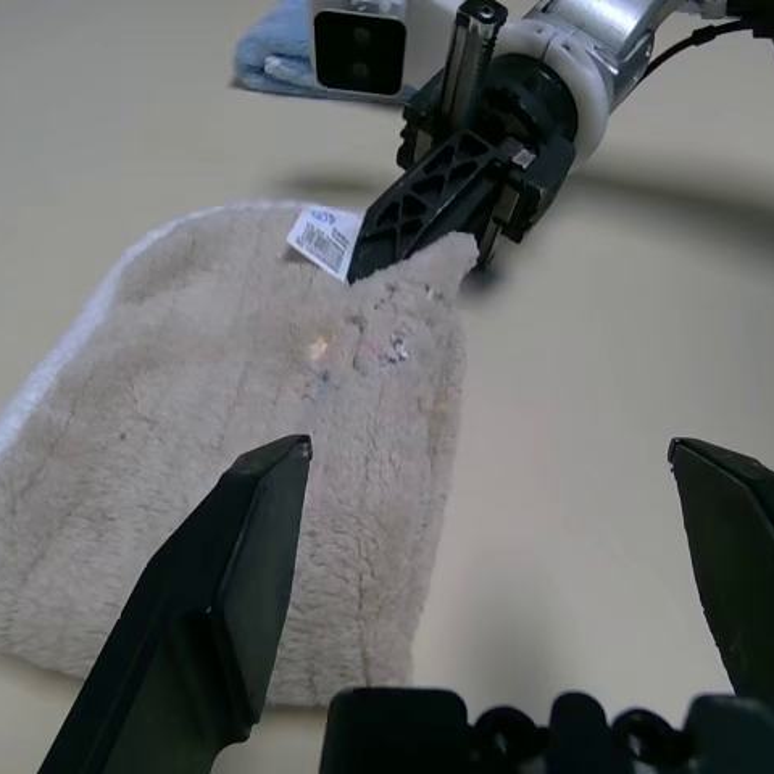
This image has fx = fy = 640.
Wider than 1 cm? I mean the small white label. Return a boolean.
true

What is the true 3D distance from the blue towel at x=271, y=57 to the small white label at x=324, y=233?
24.6 cm

Identify the one closer to the camera: the small white label or the blue towel.
the small white label

